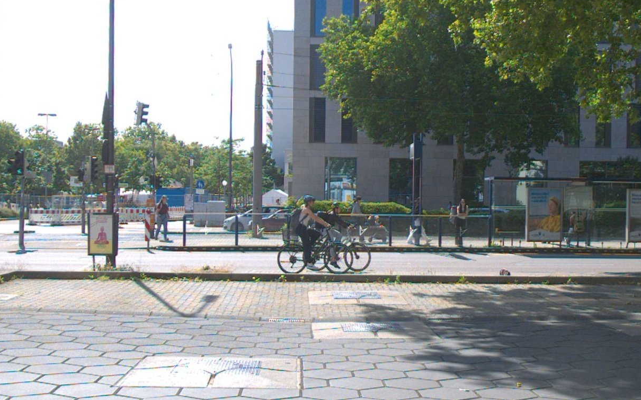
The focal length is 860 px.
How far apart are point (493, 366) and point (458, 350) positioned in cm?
113

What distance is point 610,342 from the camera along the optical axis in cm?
977

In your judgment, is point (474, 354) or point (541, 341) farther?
point (541, 341)

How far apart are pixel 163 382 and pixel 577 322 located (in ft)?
20.7

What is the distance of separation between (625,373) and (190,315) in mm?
6225

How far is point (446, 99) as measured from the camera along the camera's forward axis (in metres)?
50.0

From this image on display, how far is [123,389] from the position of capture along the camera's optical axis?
23.4ft

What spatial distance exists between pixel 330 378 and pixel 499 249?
2295cm

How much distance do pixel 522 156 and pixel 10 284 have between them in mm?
45560

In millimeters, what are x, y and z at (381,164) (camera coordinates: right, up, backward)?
(4768, 2640, -66560)

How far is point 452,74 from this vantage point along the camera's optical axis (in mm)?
52643

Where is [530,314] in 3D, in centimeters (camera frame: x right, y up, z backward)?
(307, -159, -1235)

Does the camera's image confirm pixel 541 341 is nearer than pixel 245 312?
Yes

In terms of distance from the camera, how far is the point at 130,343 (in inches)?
372

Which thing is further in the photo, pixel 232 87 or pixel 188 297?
pixel 232 87

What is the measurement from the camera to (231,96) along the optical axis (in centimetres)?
5501

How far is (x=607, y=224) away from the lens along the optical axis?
42.6 meters

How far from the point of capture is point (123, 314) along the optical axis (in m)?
11.9

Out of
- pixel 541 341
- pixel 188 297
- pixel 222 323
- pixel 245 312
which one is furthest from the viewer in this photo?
pixel 188 297

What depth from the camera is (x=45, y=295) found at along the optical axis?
13449mm

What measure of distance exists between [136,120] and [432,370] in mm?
40410

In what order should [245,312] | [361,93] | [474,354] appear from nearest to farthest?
[474,354]
[245,312]
[361,93]

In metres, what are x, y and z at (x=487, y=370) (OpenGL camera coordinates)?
(1.62, -1.57, -8.22)
